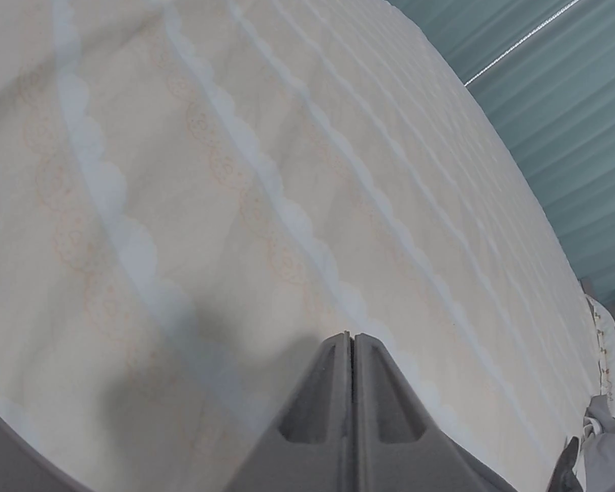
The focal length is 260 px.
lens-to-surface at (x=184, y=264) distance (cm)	11.0
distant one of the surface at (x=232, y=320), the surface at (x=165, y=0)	surface at (x=165, y=0)
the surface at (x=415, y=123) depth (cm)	29.7
